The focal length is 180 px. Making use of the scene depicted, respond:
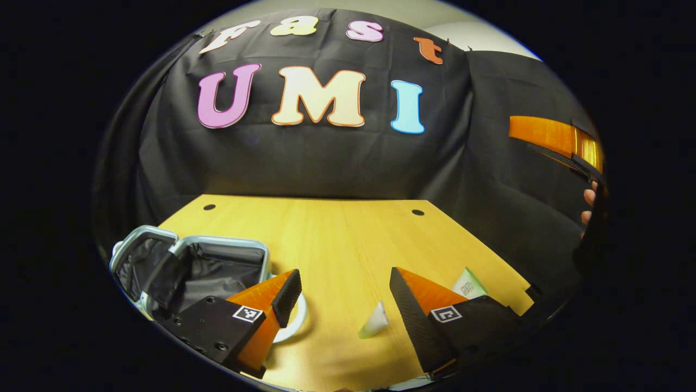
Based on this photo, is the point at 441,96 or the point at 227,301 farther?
the point at 441,96

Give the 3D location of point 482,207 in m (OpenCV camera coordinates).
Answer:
(0.720, 0.046, 0.729)

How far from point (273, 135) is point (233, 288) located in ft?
1.84

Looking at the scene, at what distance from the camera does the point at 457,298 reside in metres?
0.07

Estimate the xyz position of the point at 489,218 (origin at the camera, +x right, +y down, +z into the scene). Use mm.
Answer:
(785, 120, 726)

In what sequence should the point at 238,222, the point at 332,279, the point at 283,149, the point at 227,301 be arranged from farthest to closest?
the point at 283,149 → the point at 238,222 → the point at 332,279 → the point at 227,301

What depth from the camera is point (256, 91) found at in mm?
451

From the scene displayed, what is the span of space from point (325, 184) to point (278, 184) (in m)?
0.19

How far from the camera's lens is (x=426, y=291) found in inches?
3.60

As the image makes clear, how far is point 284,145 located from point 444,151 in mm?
713

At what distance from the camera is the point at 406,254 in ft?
1.32

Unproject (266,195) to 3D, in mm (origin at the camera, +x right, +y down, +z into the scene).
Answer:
(-334, -18, 663)

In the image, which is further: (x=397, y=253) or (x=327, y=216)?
(x=327, y=216)

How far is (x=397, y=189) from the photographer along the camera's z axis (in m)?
0.77

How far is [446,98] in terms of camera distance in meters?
0.60

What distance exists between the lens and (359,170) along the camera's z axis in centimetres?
68.7

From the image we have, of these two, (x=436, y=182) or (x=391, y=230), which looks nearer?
(x=391, y=230)

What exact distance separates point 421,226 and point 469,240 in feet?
0.60

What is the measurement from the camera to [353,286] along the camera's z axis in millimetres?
302

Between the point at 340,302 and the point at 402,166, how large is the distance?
639 millimetres

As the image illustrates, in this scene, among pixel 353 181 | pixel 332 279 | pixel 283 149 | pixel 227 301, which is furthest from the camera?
pixel 353 181

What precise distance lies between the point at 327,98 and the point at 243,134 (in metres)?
0.34

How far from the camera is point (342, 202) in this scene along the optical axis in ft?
2.23
